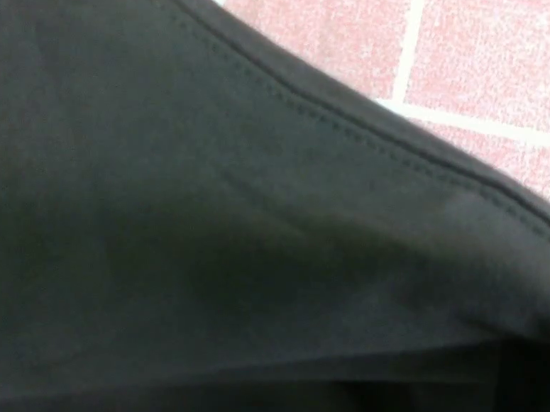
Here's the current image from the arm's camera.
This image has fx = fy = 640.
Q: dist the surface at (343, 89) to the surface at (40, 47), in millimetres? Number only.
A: 70
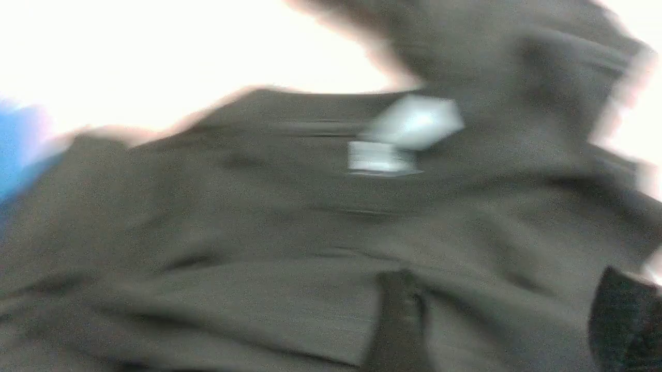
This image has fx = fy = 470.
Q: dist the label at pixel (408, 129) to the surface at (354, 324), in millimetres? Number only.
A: 130
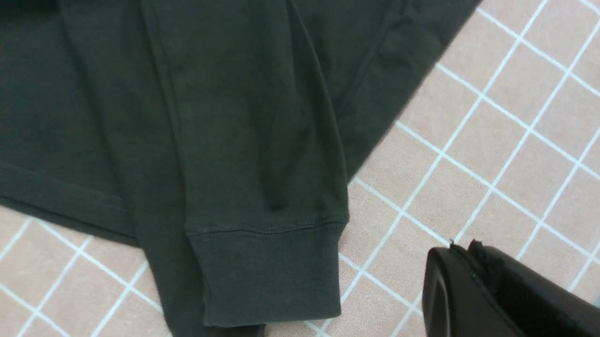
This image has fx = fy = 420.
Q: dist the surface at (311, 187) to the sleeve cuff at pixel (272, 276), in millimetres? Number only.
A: 63
